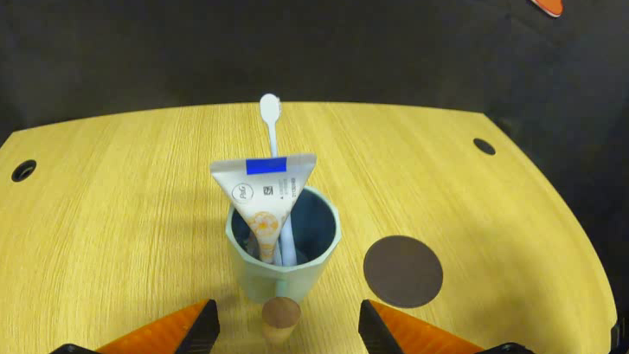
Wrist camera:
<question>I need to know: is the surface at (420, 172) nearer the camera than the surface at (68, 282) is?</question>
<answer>No.</answer>
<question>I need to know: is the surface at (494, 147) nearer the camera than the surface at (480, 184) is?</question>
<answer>No.</answer>
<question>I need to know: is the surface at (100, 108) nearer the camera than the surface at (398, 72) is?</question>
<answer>Yes.</answer>
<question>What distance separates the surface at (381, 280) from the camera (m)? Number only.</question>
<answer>0.27</answer>
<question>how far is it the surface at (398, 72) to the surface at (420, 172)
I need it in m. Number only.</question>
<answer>0.24</answer>
